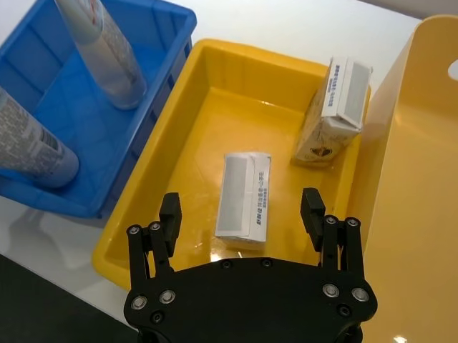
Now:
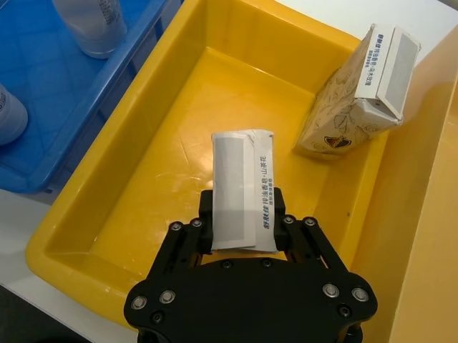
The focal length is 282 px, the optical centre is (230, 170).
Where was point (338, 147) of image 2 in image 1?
[324, 155]
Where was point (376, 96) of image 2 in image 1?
[337, 114]
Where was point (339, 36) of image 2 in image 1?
[311, 67]
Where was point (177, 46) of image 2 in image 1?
[185, 93]
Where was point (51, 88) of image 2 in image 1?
[93, 137]
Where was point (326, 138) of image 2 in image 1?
[312, 149]
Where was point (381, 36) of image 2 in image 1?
[337, 66]
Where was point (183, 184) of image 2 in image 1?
[202, 200]
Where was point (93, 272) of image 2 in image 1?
hidden
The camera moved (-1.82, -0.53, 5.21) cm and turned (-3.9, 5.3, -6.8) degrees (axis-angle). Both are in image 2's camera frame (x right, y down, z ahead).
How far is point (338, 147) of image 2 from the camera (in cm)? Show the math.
In image 1: (324, 155)
Lens distortion: small
Without the rotation = (324, 155) rotated by (3.9, -5.3, 6.8) degrees = (298, 146)
Disparity in x = 298 - 338 = -40 px
Pixels from centre = 298 - 230 = 68 px
Depth = (focal length * move right - pixels from centre * move ahead) / disparity = (282 * (-1.82) - 68 * 5.21) / (-40) = (-513.24 - 354.28) / (-40) = -867.52 / (-40) = 21.7 cm
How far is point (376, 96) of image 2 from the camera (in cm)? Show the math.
In image 1: (337, 114)
Lens distortion: small
Without the rotation = (337, 114) rotated by (3.9, -5.3, 6.8) degrees = (316, 107)
Disparity in x = 316 - 376 = -60 px
Pixels from centre = 316 - 230 = 86 px
Depth = (focal length * move right - pixels from centre * move ahead) / disparity = (282 * (-1.82) - 86 * 5.21) / (-60) = (-513.24 - 448.06) / (-60) = -961.3 / (-60) = 16.0 cm
